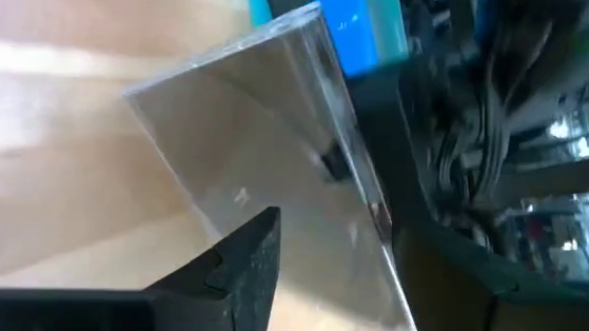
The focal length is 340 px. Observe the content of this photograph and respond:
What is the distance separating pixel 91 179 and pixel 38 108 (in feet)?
0.118

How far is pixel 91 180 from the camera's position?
153mm

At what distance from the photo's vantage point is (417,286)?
3.28 inches

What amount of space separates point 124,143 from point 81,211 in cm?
3.7

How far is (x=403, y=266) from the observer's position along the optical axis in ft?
0.302

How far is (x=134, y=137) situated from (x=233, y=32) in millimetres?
111

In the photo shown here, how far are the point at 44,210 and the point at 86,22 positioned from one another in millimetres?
88

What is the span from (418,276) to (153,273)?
0.138m

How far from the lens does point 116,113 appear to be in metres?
0.165

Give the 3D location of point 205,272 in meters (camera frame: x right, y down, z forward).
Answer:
(-0.017, 0.020, 0.064)

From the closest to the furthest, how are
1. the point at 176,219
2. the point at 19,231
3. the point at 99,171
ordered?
the point at 19,231, the point at 99,171, the point at 176,219

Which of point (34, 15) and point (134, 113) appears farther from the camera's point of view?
point (134, 113)

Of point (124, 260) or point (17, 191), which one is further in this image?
point (124, 260)

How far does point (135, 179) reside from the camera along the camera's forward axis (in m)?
0.170

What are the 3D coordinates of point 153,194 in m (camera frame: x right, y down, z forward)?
(-0.073, 0.015, 0.176)

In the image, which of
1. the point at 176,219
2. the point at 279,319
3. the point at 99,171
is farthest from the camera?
the point at 279,319

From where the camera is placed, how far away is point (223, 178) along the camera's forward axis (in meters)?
0.162

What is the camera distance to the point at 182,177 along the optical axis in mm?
186

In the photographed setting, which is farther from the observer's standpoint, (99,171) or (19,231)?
(99,171)

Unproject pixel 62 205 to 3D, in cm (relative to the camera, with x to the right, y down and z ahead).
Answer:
(-9.8, 1.7, 14.3)

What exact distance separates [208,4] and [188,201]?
12.9 centimetres

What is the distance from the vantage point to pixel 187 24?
0.205 meters

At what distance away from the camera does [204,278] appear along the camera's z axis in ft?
0.203
